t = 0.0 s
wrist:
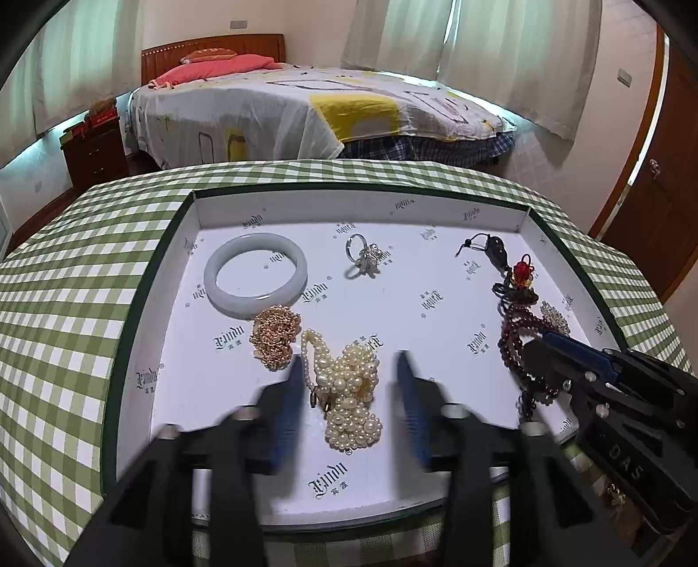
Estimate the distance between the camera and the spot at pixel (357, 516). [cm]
approximately 8.5 cm
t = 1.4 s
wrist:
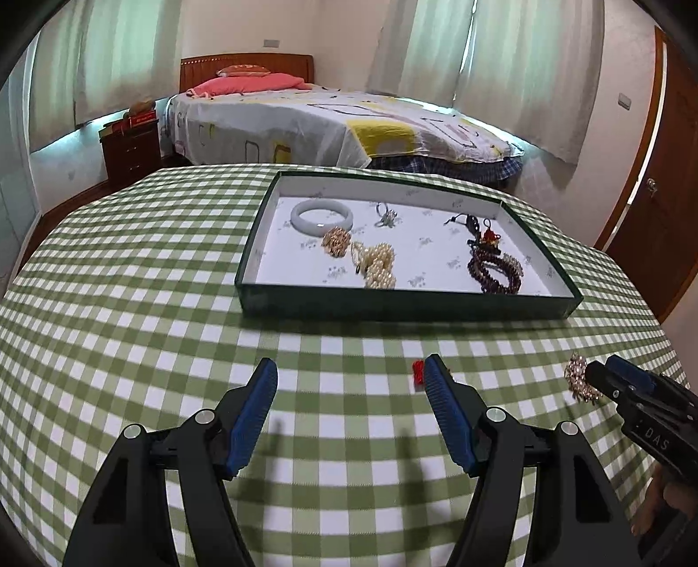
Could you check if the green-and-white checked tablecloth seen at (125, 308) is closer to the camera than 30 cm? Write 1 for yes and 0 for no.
1
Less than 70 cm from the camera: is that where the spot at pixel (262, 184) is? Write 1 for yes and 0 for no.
1
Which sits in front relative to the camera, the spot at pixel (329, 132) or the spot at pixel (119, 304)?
the spot at pixel (119, 304)
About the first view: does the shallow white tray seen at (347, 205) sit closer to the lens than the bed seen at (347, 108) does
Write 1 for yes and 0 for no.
1
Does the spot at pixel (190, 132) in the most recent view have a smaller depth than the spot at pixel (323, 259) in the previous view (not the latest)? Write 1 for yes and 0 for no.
0
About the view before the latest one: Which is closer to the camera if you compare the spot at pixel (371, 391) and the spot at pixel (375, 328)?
the spot at pixel (371, 391)
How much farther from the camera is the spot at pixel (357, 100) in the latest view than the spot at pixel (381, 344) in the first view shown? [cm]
93.7 cm
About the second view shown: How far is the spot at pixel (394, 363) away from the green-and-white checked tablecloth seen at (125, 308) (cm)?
approximately 22.6 cm
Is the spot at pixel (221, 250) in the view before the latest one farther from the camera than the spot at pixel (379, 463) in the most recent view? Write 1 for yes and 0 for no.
1
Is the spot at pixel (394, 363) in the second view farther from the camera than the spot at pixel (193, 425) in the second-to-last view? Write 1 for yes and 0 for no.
1
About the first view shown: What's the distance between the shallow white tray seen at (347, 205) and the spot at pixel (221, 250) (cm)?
approximately 10.5 cm
